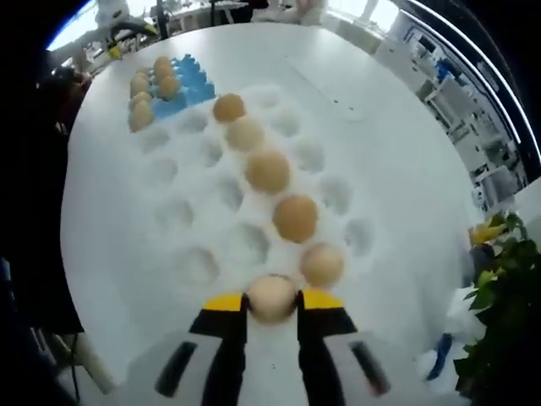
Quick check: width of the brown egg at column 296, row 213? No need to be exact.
Around 0.04m
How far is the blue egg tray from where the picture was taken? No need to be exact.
Around 0.22m
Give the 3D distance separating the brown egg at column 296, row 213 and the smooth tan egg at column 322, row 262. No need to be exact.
Around 0.05m
